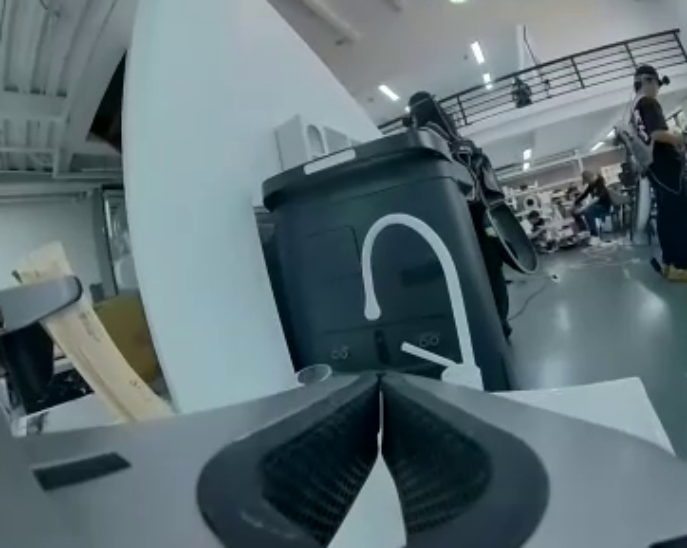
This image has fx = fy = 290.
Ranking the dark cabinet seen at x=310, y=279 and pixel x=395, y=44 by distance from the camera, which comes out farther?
pixel x=395, y=44

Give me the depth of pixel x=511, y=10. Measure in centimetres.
roughly 323.5 centimetres

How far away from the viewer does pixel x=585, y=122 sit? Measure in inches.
roughly 134.7 inches

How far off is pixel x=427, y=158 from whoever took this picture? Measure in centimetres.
roughly 61.6 centimetres

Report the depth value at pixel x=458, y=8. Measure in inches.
roughly 142.1 inches

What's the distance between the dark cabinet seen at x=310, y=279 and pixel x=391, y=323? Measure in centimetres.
roughly 23.7 centimetres

